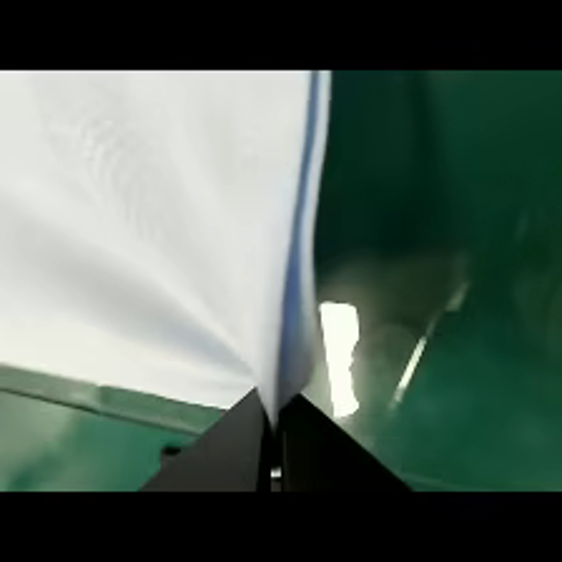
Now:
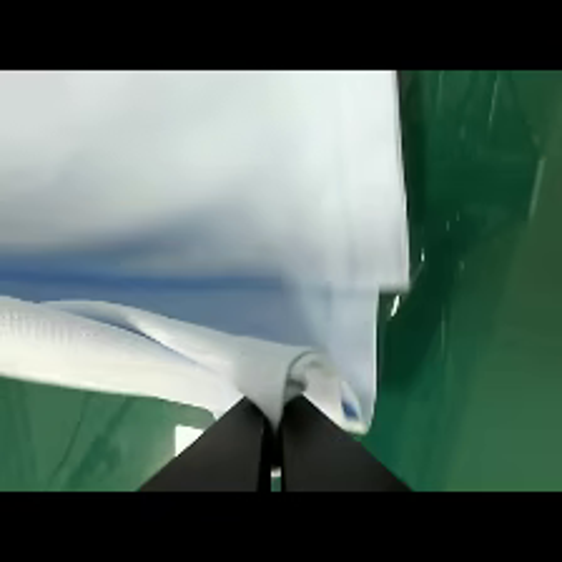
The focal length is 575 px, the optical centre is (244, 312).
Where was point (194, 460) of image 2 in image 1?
on the gripper
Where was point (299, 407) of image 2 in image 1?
on the gripper
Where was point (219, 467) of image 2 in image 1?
on the gripper
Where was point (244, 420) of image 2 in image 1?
on the gripper
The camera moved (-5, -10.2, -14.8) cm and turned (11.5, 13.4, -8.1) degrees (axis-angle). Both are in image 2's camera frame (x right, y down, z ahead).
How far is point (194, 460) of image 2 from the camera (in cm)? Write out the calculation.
Match in image 1: it moves with the camera, so can't triangulate
Depth ≈ 11.5 cm
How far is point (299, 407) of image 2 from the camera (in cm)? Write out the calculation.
Match in image 1: it moves with the camera, so can't triangulate
Depth ≈ 14.4 cm
